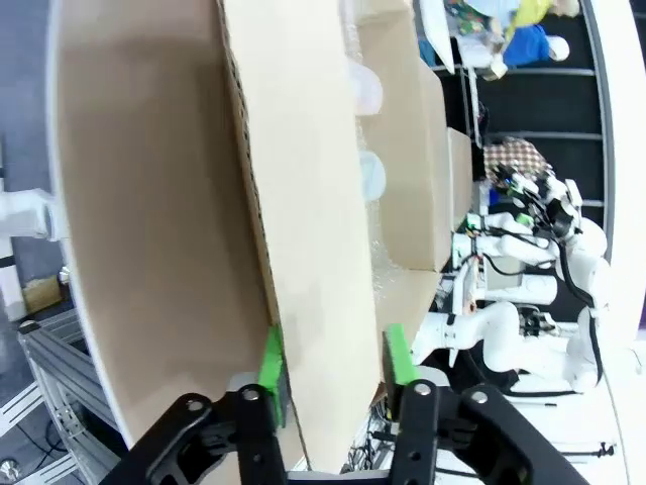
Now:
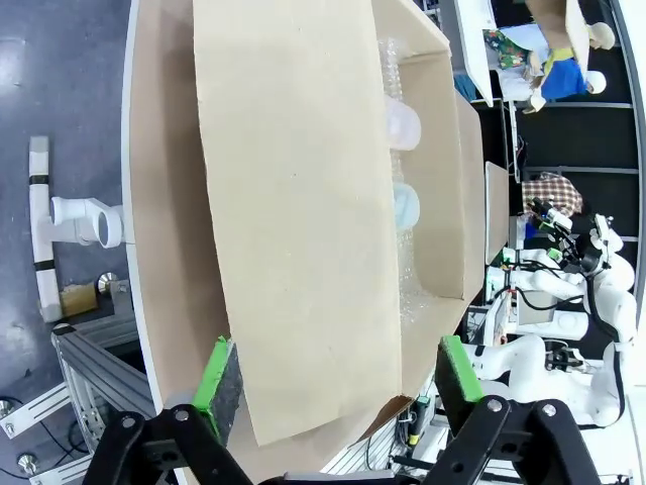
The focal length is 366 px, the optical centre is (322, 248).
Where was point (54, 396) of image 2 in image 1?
[27, 397]
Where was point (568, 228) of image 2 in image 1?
[537, 194]
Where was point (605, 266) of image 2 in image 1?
[576, 231]
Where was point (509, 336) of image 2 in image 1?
[478, 303]
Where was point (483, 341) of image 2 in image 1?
[453, 308]
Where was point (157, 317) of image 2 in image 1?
[103, 318]
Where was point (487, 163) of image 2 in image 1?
[448, 129]
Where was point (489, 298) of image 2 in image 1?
[456, 265]
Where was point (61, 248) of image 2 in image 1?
[20, 242]
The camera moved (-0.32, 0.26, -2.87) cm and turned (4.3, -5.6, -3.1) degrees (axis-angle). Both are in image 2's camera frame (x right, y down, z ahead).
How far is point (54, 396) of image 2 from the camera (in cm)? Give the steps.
In image 1: (27, 397)
Lens distortion: too large to triangulate
Depth by eye ≈ 86.3 cm
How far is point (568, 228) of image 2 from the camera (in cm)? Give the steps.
In image 1: (537, 194)
Lens distortion: too large to triangulate
Depth by eye ≈ 80.9 cm
